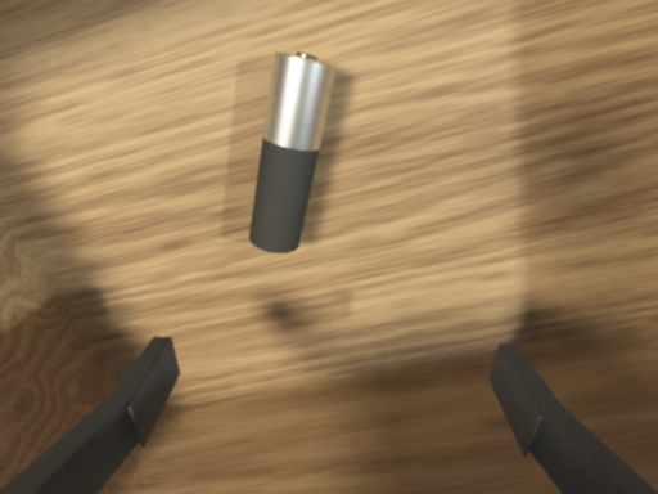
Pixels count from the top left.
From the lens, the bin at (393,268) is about 175 mm away.
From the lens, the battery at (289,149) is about 129 mm away.
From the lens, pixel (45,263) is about 176 mm away.
